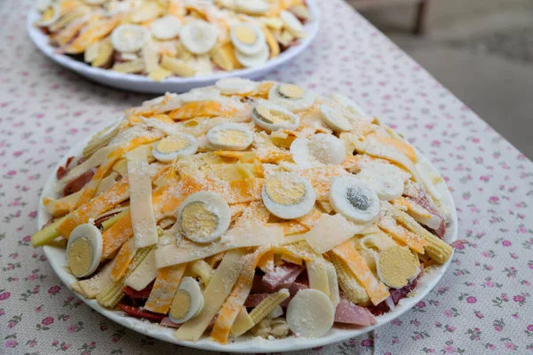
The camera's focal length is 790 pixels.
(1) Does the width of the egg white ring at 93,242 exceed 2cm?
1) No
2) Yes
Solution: 2)
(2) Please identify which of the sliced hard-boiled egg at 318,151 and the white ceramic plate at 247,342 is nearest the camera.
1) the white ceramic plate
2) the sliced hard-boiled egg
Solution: 1)
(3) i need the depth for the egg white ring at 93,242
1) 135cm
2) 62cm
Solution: 2)
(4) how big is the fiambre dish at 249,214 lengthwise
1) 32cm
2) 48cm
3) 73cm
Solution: 1)
